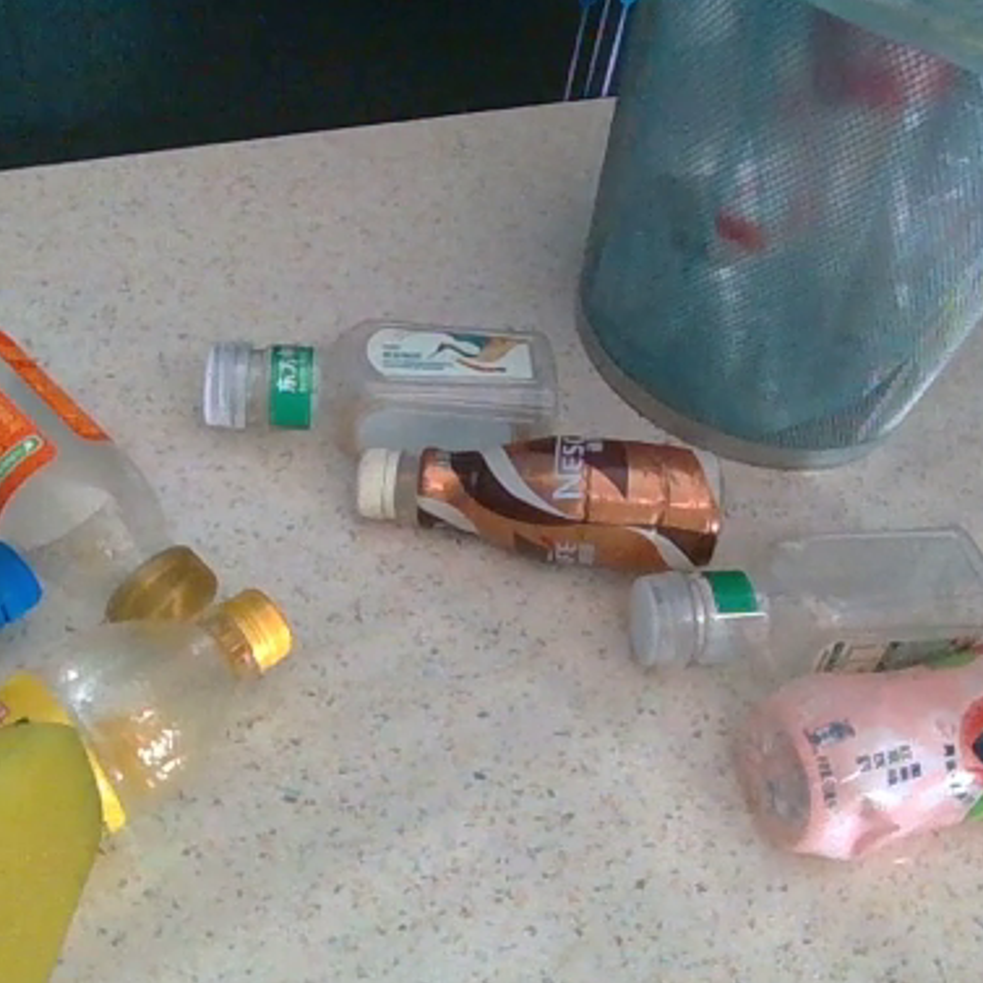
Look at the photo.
Turning the photo upside down by flipping it top to bottom, on which side would the pink bottle at <945, 749> appear, right or left?
right
Starting above the gold-capped bottle at <136, 702>, does the gripper need to move left in the image to reach the pink bottle at <945, 749>?
no
Splitting the photo into two halves along a vertical line through the gripper, is the gold-capped bottle at <136, 702> missing from the right or left part?
right
